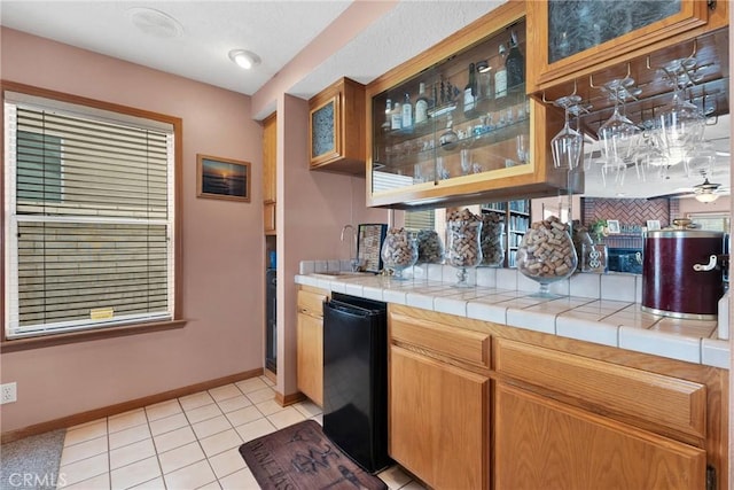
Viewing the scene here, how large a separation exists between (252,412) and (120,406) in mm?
937

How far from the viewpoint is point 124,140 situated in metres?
2.40

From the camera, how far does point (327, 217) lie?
2703 mm

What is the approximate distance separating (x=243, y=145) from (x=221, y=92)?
0.46 m

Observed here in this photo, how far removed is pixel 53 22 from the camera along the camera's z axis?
1.96 meters

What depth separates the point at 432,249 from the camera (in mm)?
2133

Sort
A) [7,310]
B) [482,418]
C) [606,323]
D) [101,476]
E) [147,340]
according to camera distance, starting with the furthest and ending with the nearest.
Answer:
[147,340], [7,310], [101,476], [482,418], [606,323]

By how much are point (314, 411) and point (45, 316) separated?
1887mm

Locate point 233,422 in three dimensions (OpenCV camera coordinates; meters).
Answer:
(-0.91, 1.21, 2.21)

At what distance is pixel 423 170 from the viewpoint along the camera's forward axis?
2057mm

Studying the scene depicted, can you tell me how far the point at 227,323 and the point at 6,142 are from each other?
1.84 metres

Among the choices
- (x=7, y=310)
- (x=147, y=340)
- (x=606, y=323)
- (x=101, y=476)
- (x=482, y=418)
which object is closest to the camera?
(x=606, y=323)

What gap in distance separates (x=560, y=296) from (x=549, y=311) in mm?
372

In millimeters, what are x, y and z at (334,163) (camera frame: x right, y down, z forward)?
(-245, -611, 2443)

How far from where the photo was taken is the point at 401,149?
2.27 metres

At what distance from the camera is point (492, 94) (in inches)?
68.4

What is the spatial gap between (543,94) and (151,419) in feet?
9.80

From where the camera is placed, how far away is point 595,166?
1.44m

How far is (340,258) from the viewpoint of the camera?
2803 millimetres

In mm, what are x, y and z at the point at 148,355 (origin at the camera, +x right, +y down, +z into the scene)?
(-1648, 830, 2457)

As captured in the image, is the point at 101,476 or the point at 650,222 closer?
the point at 650,222

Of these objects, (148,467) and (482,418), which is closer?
(482,418)

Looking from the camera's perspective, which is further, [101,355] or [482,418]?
[101,355]
